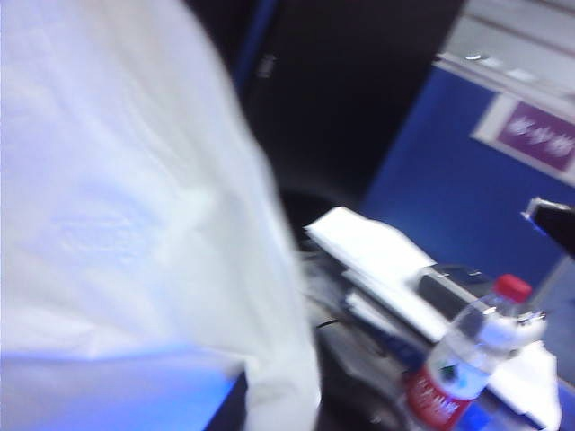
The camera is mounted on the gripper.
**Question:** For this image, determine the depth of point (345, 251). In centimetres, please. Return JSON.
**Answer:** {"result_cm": 55.0}

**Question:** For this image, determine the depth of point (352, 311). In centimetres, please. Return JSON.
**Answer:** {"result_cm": 53.3}

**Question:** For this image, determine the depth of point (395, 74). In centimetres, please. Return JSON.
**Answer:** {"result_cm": 59.6}

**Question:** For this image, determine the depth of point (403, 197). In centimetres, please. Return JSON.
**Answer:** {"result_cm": 72.6}

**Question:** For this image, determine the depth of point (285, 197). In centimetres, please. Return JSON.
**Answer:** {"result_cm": 59.1}

